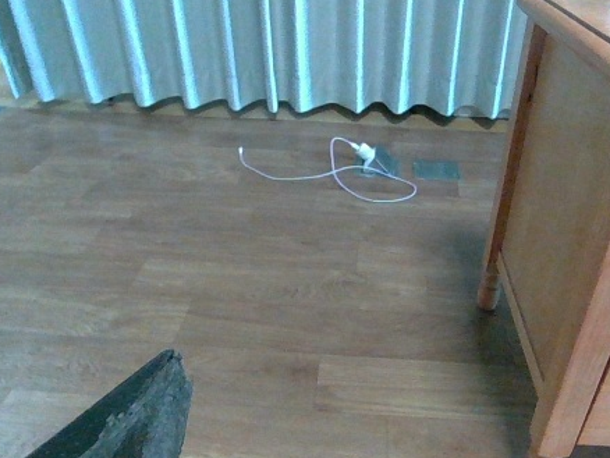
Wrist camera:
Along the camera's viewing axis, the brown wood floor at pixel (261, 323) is 93.9 cm out.
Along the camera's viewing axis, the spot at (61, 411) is 79.2 cm out.
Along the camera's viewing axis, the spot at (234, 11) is 162.0 cm out.
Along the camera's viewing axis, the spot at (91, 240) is 116.7 cm out.
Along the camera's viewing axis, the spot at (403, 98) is 170.4 cm out.
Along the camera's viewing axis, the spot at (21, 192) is 134.7 cm out.
